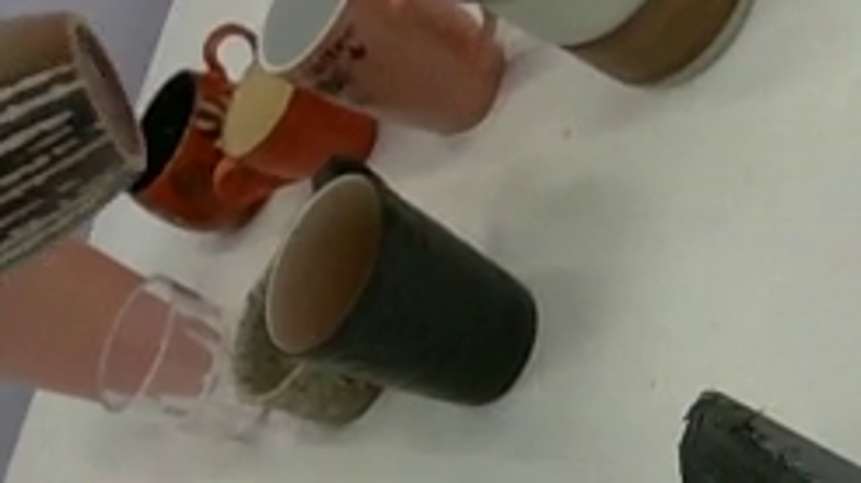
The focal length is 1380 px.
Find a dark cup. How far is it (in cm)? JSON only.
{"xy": [404, 292], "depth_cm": 45.0}
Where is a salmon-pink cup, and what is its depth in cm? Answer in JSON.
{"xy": [22, 320], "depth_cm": 63.8}
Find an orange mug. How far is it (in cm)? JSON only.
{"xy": [239, 145], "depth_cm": 63.1}
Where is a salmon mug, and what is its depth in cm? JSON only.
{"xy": [390, 29], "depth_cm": 53.1}
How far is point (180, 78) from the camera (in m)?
0.721
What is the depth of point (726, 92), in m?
0.454
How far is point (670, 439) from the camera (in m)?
0.411
